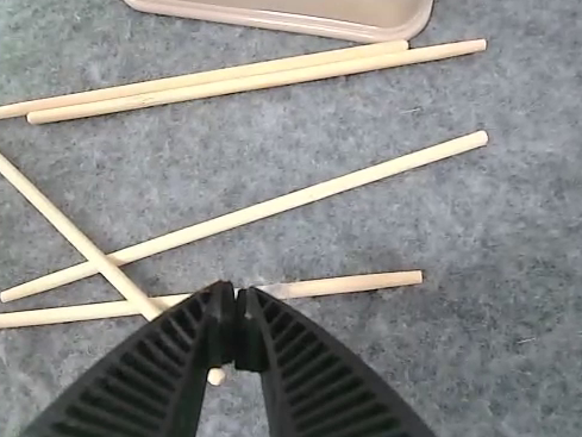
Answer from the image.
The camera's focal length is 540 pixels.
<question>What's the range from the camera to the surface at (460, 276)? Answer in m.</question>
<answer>0.191</answer>
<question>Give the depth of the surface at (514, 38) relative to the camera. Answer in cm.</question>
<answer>22.2</answer>
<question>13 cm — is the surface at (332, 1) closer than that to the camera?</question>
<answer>no</answer>
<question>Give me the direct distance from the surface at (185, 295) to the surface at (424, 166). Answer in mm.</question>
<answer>103</answer>
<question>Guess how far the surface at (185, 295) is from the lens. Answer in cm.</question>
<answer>19.8</answer>
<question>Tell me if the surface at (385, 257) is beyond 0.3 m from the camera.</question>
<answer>no</answer>
